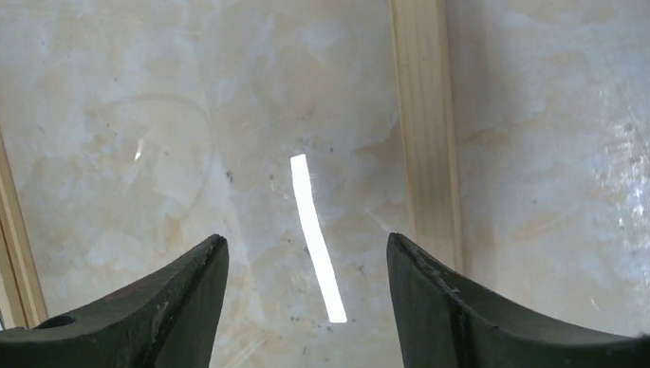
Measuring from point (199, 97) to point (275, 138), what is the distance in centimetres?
5.0

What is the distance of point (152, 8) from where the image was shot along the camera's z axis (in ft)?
0.707

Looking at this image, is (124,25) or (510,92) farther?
(124,25)

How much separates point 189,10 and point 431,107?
0.437 ft

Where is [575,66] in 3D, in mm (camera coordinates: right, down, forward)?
(89, -42, 146)

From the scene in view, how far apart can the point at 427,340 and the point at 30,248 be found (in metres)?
0.328

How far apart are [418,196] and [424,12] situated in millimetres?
72

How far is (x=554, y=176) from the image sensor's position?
156 mm

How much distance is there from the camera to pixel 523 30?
0.492 ft

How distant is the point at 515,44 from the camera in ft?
0.498

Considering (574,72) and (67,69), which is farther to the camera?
(67,69)

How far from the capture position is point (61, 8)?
0.797 feet

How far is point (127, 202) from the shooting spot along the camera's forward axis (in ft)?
0.832

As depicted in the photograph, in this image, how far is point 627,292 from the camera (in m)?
0.153

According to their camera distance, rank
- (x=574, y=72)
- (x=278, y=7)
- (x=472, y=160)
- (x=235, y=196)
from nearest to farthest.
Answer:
(x=574, y=72) → (x=472, y=160) → (x=278, y=7) → (x=235, y=196)

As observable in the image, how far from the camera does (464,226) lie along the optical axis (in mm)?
173

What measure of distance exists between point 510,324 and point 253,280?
0.564ft

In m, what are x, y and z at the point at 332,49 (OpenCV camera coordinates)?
(0.003, -0.059, 0.181)

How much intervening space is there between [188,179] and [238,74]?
68 millimetres

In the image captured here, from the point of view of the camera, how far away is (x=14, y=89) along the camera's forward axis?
0.910 ft

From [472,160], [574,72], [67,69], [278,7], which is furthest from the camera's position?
[67,69]

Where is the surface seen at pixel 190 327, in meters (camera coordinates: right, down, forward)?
(-0.034, 0.036, 0.103)

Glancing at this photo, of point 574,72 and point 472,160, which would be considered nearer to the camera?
point 574,72
